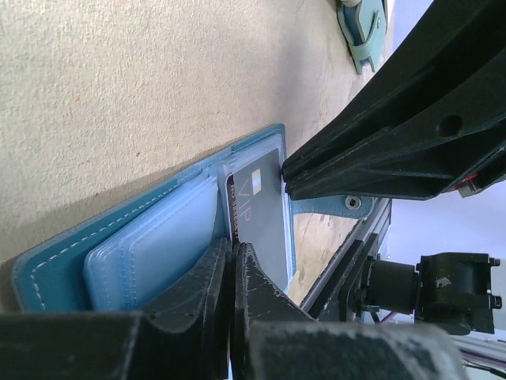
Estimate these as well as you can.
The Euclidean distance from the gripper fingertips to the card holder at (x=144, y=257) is 2.0 in.
